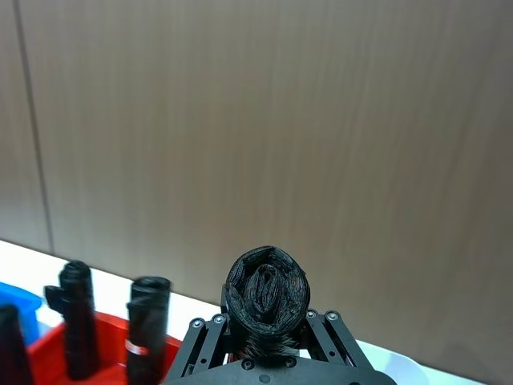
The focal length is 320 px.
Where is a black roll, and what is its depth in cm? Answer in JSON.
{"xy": [148, 305], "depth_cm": 34.4}
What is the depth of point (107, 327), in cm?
42.5
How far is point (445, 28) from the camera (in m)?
0.353
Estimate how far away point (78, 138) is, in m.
0.551
